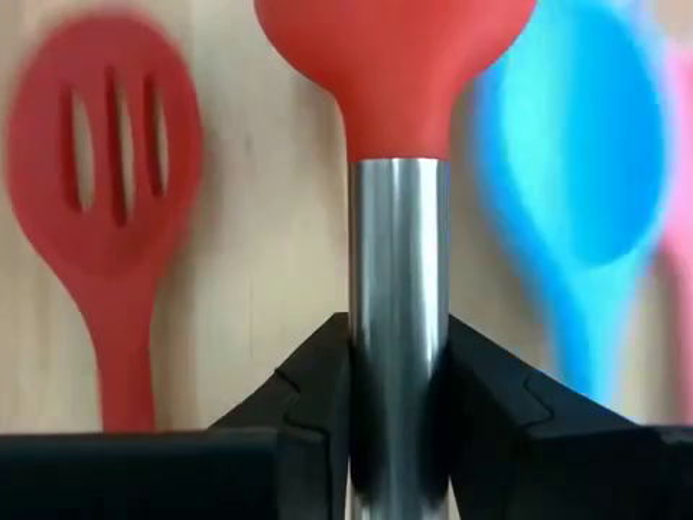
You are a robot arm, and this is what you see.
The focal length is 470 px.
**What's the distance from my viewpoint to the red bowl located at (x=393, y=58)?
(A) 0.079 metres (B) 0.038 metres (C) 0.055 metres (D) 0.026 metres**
A

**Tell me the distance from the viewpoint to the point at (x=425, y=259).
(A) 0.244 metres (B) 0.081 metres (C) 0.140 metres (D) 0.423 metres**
B

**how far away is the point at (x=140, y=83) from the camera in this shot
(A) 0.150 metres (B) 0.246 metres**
A

